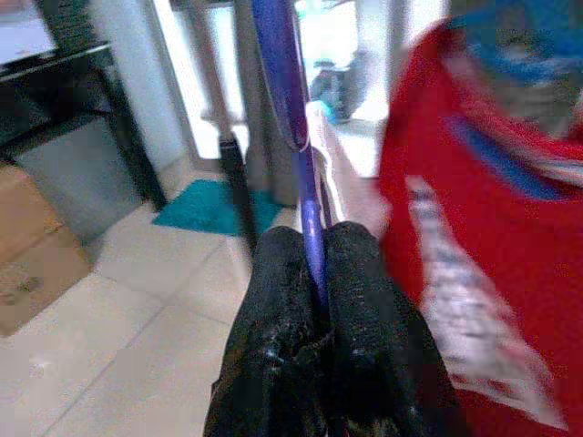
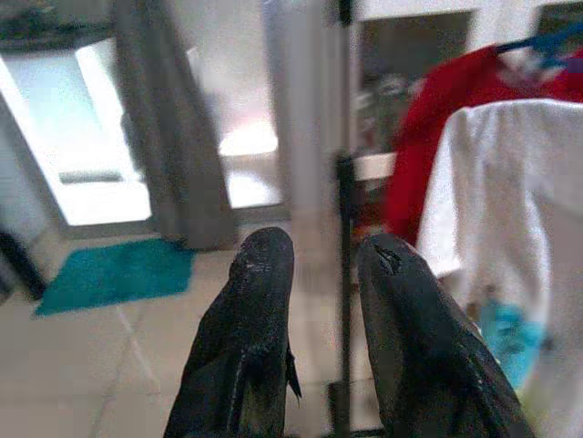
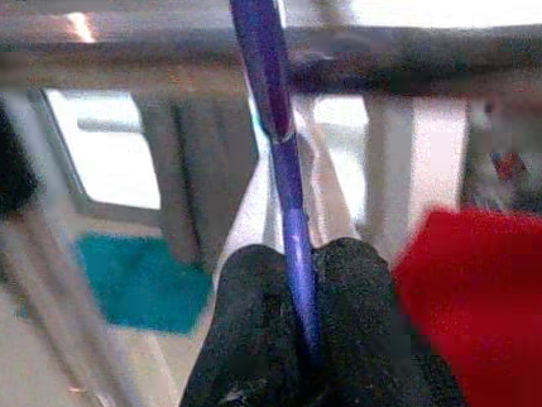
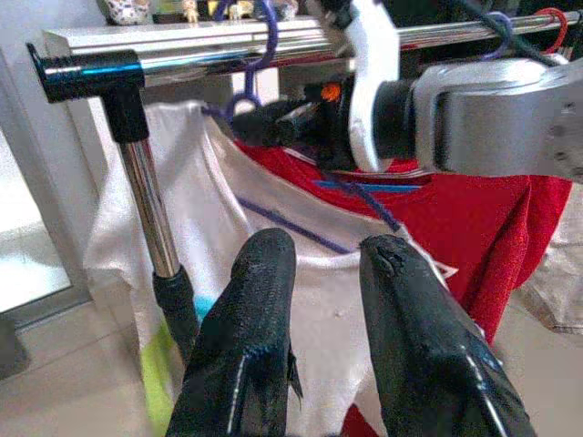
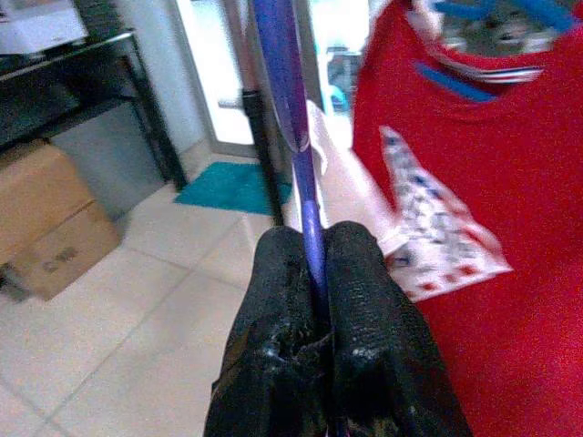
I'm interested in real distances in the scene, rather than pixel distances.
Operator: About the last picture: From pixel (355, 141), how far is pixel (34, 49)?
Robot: approx 44.5 inches
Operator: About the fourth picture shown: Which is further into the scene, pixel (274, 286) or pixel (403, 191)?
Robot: Pixel (403, 191) is more distant.
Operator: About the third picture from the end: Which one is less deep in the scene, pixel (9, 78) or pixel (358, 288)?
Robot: That's pixel (358, 288).
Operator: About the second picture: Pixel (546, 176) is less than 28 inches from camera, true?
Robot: yes
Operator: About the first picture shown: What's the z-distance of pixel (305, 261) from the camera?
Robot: Roughly 2.9 inches.
